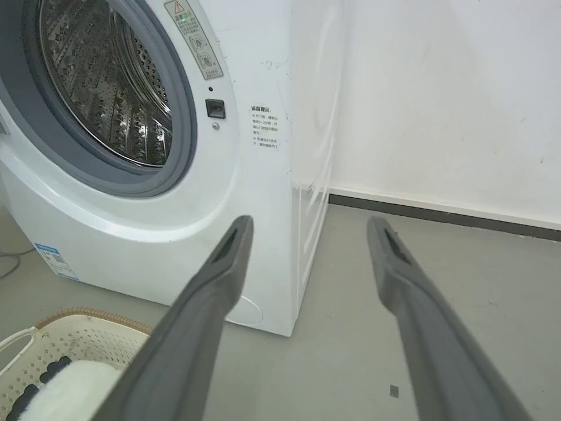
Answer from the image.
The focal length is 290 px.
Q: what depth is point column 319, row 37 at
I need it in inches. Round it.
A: approx. 15 inches
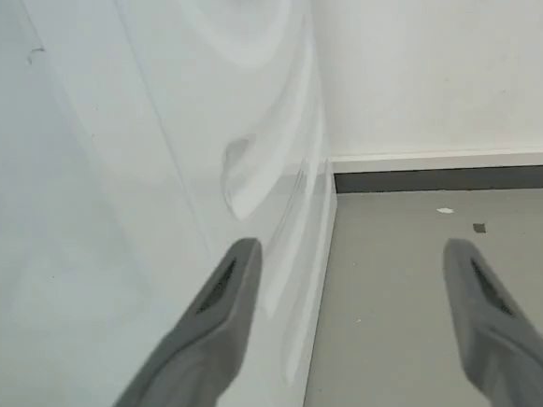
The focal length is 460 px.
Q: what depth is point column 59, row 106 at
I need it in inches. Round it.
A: approx. 7 inches
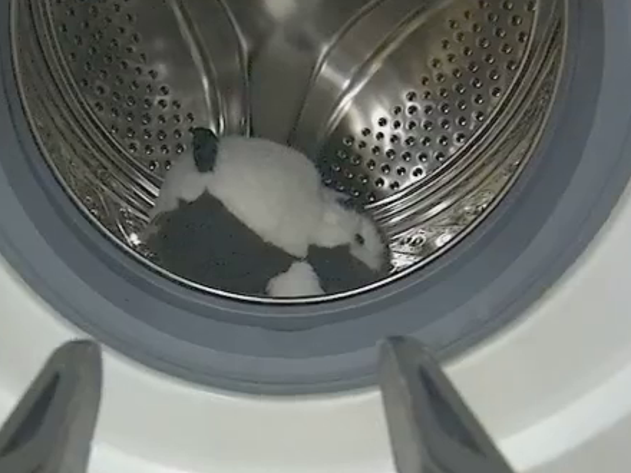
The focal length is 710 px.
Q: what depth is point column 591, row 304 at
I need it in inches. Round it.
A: approx. 15 inches
